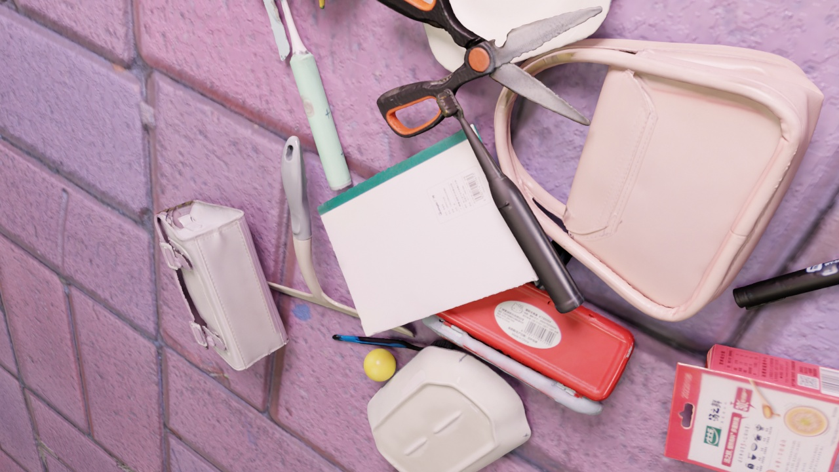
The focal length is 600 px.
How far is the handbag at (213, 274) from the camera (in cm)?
79.2
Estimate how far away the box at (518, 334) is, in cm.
61.7
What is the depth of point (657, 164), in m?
0.429
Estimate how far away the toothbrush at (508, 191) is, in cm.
50.4
